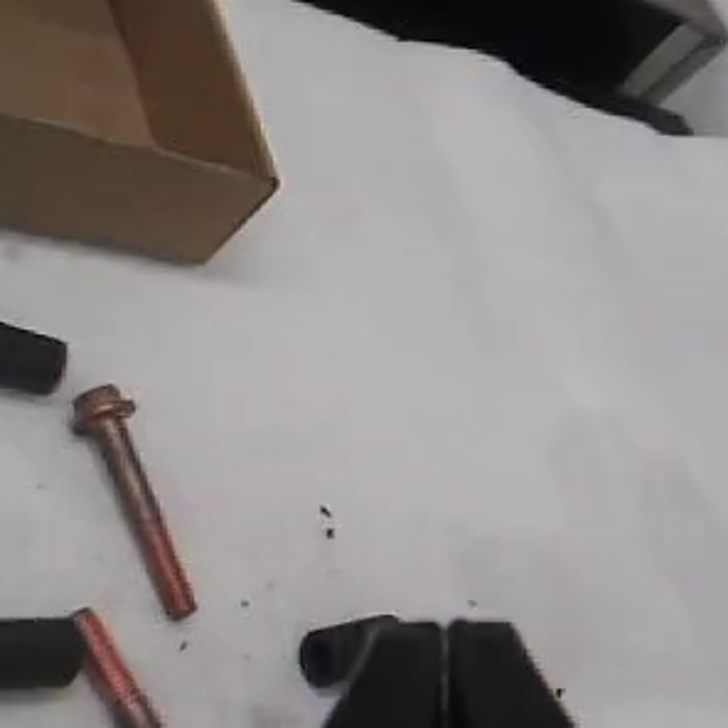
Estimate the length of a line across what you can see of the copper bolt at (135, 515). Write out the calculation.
Physical span ≈ 6.9 cm
Opposite edges: (96, 390), (165, 611)
Span in the image = √((165 - 96)² + (611 - 390)²) = 232 px
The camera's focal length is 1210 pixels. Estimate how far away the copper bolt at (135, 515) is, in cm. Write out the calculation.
Distance = focal length × physical span / span in the image = 1210 × 6.9 / 232 = 36.0 cm
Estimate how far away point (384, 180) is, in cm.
58.7
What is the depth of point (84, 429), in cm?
36.9
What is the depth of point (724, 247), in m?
0.852
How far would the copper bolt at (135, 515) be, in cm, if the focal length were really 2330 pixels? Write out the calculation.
Distance = focal length × physical span / span in the image = 2330 × 6.9 / 232 = 69.3 cm
